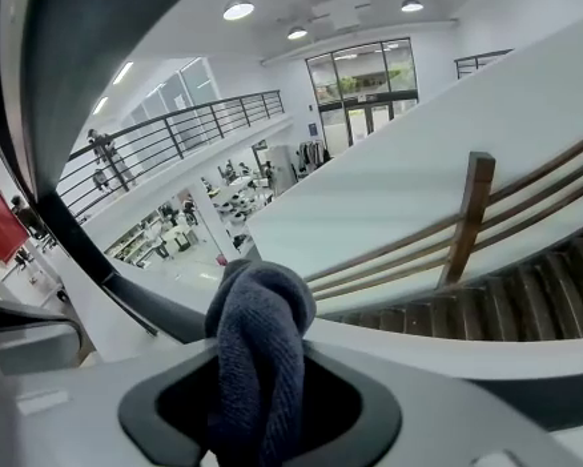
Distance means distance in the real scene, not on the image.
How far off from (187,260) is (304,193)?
584.1cm

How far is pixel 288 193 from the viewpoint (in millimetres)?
1858

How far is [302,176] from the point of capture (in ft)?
26.866

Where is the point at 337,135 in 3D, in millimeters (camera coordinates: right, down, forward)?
(1785, -3696, 7194)

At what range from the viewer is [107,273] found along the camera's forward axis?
0.232m

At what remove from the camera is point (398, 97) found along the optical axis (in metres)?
5.664

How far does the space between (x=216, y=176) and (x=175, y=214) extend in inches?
138.00

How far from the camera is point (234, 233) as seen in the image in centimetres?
499.5

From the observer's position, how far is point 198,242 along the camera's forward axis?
6.740 meters

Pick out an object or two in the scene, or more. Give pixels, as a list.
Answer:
- bunched cloth (261, 346)

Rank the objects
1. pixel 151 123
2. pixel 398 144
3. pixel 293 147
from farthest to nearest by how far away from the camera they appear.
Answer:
pixel 293 147 → pixel 151 123 → pixel 398 144

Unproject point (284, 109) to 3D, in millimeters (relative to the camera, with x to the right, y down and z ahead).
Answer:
(-181, -4656, 6923)

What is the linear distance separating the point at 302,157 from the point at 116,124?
7.271m

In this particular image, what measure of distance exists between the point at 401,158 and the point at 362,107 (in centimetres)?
652.2

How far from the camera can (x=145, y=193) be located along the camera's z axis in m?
2.527

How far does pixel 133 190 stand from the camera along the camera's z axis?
7.687ft

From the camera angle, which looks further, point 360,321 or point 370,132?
point 370,132

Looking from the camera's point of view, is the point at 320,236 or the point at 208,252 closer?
the point at 320,236
